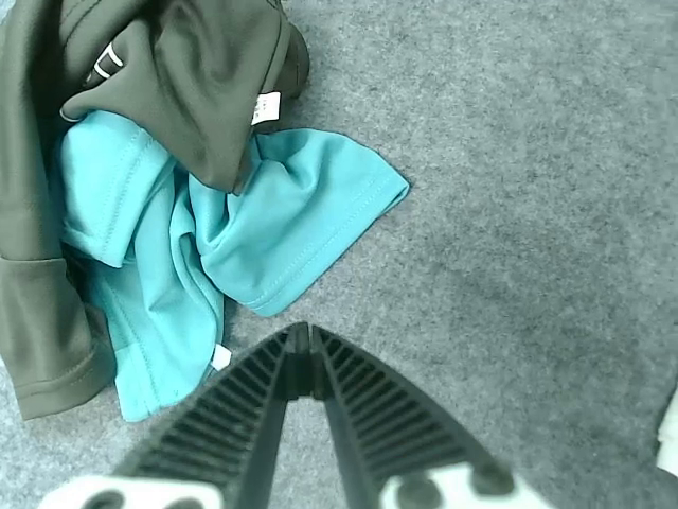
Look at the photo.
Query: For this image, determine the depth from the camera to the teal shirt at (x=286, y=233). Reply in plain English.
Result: The teal shirt at (x=286, y=233) appears at a camera distance of 0.256 metres.
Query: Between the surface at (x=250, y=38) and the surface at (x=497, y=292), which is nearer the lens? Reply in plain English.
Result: Of the two, the surface at (x=497, y=292) and the surface at (x=250, y=38), the one nearest the camera is the surface at (x=250, y=38).
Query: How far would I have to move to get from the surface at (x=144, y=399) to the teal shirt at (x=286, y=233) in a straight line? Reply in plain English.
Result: The surface at (x=144, y=399) and the teal shirt at (x=286, y=233) sit about 0.113 metres from each other.
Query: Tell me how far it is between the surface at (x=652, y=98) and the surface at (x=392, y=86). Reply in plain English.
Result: Straight-line distance, the surface at (x=652, y=98) to the surface at (x=392, y=86): 0.148 metres.
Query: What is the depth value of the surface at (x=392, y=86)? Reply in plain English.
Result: From the viewpoint of this photo, the surface at (x=392, y=86) is 0.277 metres away.
